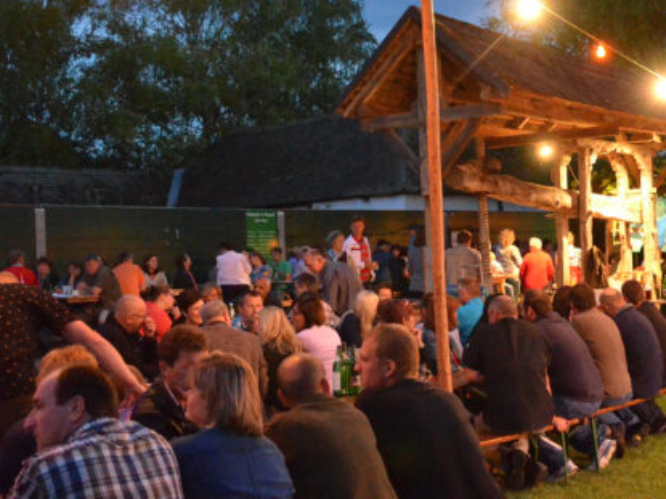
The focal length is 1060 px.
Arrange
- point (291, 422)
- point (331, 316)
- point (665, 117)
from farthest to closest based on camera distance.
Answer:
1. point (665, 117)
2. point (331, 316)
3. point (291, 422)

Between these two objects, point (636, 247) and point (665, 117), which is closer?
point (665, 117)

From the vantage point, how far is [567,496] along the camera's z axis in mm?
6592

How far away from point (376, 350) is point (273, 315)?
2.98 meters

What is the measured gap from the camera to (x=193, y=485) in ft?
10.5

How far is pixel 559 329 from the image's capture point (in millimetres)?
7139

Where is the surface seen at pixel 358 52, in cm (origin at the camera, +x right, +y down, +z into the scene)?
(101, -746, 4059)

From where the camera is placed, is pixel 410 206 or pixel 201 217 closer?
pixel 201 217

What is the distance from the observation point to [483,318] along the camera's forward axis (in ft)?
26.0

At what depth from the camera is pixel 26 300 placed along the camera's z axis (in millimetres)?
5339

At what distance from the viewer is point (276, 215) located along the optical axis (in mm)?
20858

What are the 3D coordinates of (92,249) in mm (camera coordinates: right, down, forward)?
(-4082, 16, 18679)

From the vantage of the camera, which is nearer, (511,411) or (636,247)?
(511,411)

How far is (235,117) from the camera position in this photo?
124 ft

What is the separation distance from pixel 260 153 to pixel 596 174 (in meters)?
10.9

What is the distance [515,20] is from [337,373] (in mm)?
20067

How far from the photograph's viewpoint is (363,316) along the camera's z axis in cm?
819

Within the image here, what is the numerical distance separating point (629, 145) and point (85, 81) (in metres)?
25.4

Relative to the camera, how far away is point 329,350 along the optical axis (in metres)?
7.41

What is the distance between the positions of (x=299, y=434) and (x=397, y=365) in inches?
28.4

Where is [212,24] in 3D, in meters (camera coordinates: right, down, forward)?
(-4.28, -8.10, 39.48)

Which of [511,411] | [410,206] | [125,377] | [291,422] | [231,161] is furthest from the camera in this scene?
[231,161]

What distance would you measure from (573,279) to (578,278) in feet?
0.57
